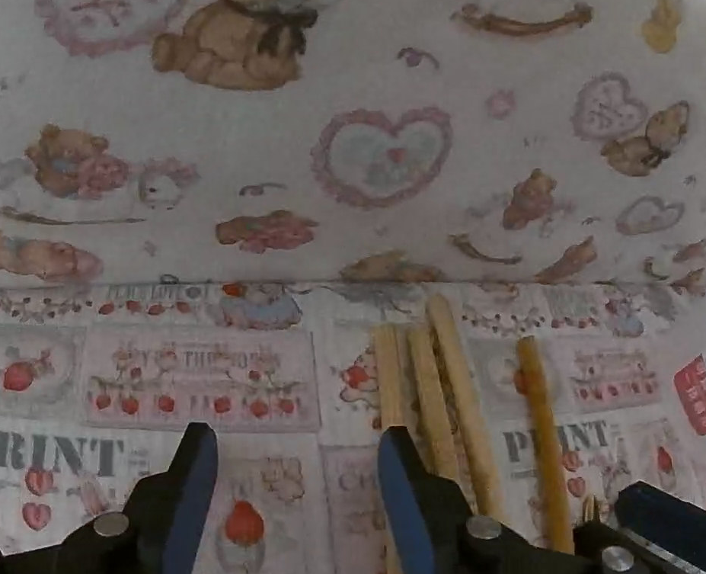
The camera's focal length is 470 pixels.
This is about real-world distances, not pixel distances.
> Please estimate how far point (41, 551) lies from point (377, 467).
Approx. 8.7 centimeters
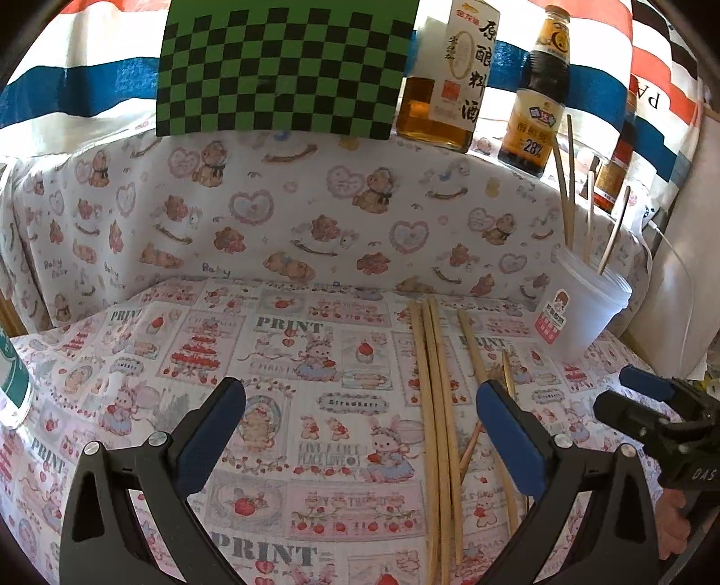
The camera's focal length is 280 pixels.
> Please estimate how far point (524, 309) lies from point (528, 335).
Approx. 5.1 centimeters
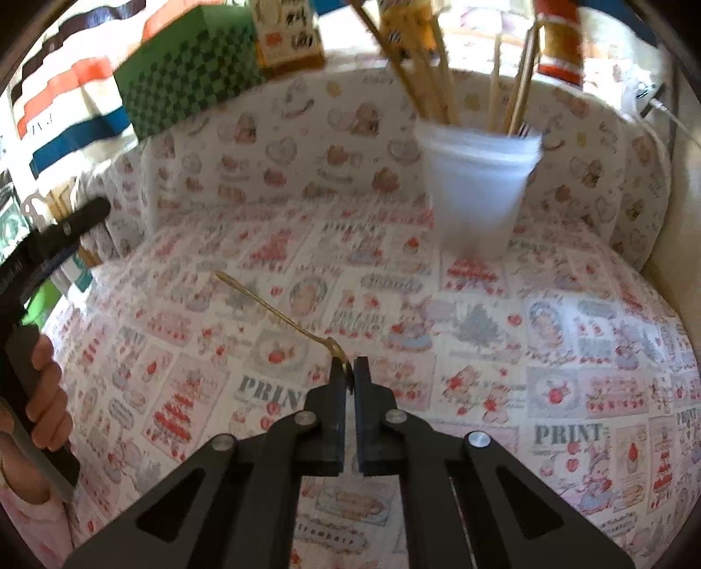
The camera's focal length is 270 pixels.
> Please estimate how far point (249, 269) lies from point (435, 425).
Approx. 19.3 centimeters
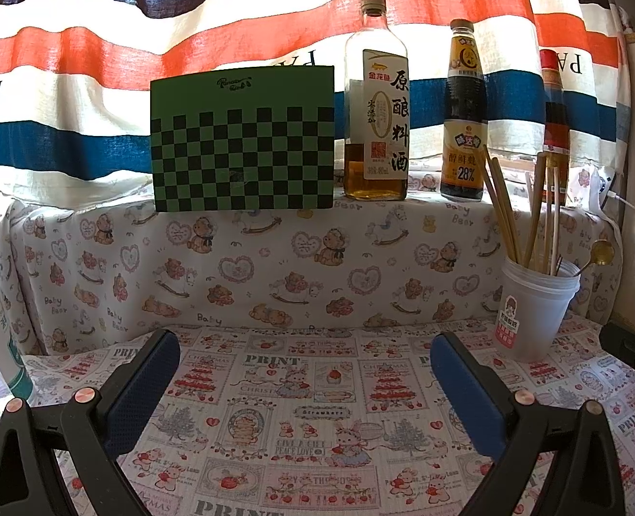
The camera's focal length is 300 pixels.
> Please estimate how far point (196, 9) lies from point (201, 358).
Approx. 41.4 centimeters
